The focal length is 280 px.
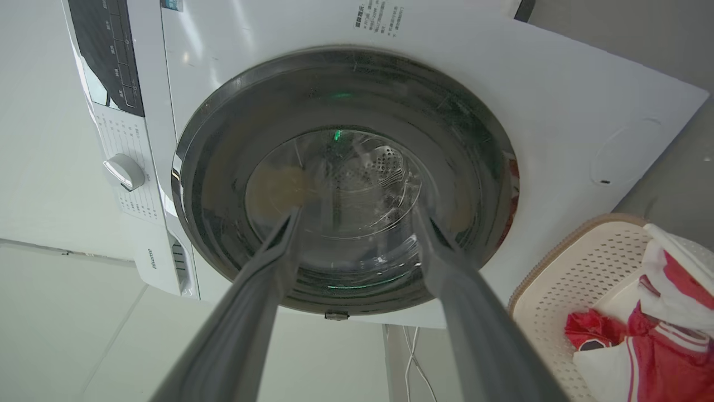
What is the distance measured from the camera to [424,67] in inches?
10.86

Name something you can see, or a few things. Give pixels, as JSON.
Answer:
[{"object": "basket", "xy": [580, 262]}]
